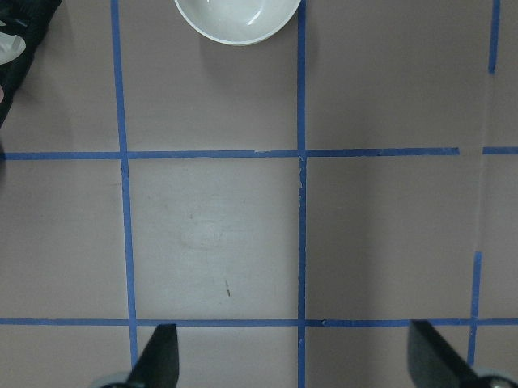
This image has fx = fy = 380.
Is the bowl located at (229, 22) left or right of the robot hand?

left

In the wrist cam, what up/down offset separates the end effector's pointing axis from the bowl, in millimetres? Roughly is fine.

240mm up

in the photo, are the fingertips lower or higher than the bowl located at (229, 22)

lower

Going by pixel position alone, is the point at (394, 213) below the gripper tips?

no

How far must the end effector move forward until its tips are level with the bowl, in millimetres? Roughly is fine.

around 345mm

